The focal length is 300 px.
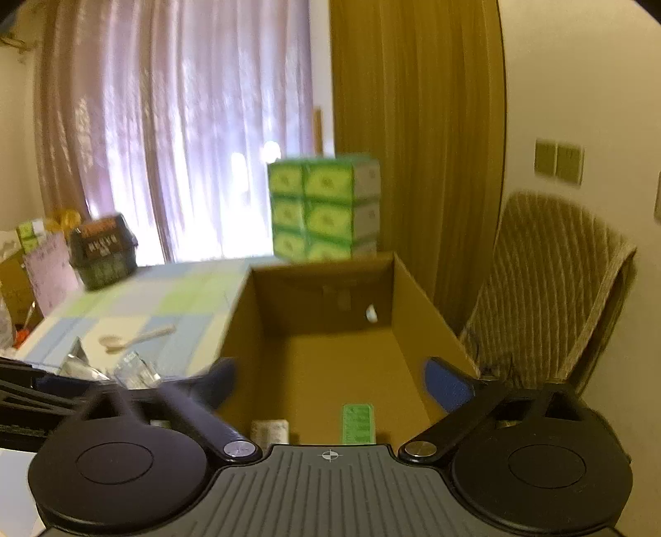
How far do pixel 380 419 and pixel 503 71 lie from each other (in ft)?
3.093

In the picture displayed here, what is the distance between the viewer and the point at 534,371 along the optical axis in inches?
23.08

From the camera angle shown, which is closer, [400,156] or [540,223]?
[540,223]

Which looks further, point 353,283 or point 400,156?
point 400,156

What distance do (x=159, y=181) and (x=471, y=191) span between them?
1501 millimetres

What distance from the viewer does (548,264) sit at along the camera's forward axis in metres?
0.567

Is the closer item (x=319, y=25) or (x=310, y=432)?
(x=310, y=432)

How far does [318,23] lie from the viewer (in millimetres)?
1106

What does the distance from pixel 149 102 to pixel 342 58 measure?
4.021 feet

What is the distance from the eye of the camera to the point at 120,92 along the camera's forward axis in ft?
3.781

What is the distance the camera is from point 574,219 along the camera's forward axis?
1.587ft

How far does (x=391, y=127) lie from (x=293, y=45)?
1001mm

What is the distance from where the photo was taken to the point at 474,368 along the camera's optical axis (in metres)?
0.203

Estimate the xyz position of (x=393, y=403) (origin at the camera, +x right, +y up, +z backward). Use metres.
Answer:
(0.082, -0.148, -0.366)

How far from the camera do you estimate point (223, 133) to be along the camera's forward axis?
4.631 ft

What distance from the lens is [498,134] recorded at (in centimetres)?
72.2

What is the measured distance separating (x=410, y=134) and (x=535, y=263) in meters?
0.450

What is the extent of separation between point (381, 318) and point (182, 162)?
1.468 metres

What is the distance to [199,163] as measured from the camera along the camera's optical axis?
1.463 meters

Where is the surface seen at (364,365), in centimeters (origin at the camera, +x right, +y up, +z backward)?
(5.1, -11.4, -43.3)

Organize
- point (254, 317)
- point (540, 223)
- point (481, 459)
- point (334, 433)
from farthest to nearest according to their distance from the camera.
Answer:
1. point (540, 223)
2. point (254, 317)
3. point (334, 433)
4. point (481, 459)

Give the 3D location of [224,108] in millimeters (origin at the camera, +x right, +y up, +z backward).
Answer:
(-541, 917, -1348)

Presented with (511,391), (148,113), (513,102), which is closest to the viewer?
(511,391)
